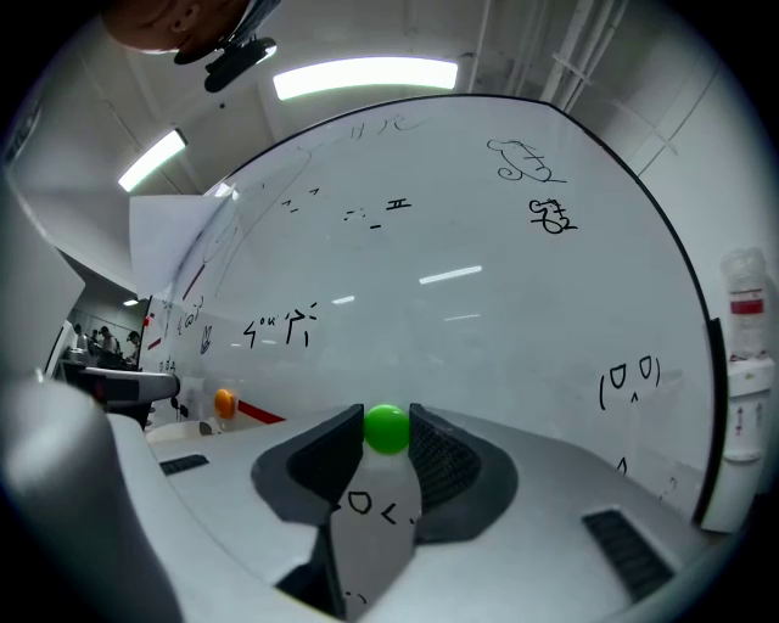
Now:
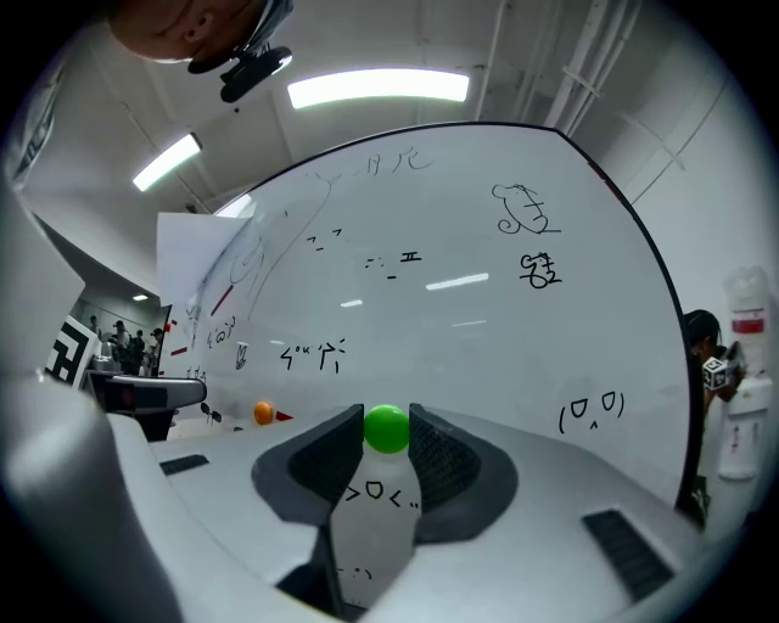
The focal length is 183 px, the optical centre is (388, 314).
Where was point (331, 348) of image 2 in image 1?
[300, 316]
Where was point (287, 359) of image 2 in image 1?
[251, 335]
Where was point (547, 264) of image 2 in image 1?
[558, 210]
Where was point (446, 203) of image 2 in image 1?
[437, 155]
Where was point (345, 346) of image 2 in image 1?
[316, 311]
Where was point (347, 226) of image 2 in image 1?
[326, 185]
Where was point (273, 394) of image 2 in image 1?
[235, 380]
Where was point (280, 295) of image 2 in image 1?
[249, 264]
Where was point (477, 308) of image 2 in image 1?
[485, 254]
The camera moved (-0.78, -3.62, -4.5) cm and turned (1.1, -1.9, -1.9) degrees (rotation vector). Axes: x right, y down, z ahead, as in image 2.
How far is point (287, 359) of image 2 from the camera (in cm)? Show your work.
In image 1: (251, 335)
Lens distortion: too large to triangulate
Depth by eye ≈ 20.7 cm
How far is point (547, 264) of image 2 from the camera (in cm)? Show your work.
In image 1: (558, 210)
Lens distortion: too large to triangulate
Depth by eye ≈ 16.7 cm
